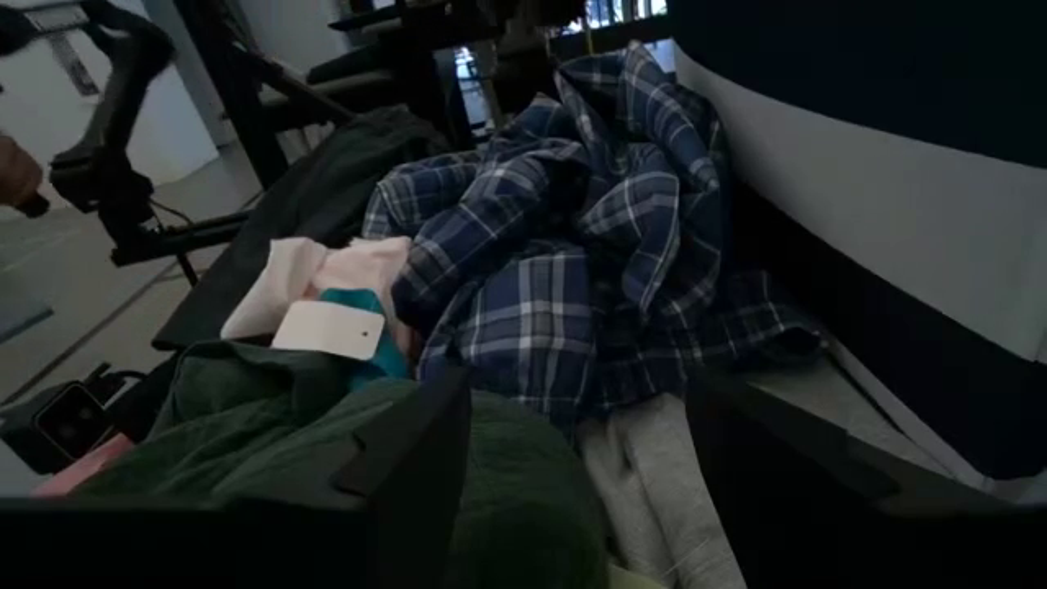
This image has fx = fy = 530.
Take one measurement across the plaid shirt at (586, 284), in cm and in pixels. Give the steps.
True span ~ 18.9 cm
Edges: (511, 122), (639, 398)
Span in the image = sqrt((639 - 511)**2 + (398 - 122)**2) = 304 px
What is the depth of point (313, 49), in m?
3.685
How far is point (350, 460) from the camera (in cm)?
6.6
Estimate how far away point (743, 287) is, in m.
0.303
